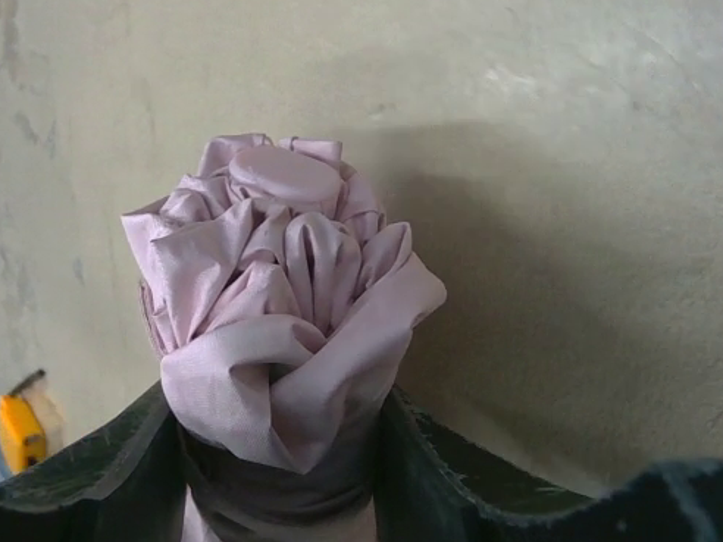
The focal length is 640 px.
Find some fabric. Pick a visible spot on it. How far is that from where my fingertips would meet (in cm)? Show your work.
Where the fingertips would meet: at (281, 384), depth ≈ 14.6 cm
Fabric: at (291, 291), depth ≈ 10.9 cm
Ahead = object depth − fingertip depth = 10.9 − 14.6 = -3.7 cm
Right of the fingertips ≈ 0.2 cm
Down from the fingertips ≈ -2.5 cm
Straight-line distance = √(ahead² + right² + down²) = √((-3.7)² + 0.2² + (-2.5)²) = 4.5 cm
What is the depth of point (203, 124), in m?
0.222
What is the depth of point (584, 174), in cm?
12.1
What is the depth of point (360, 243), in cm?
11.9
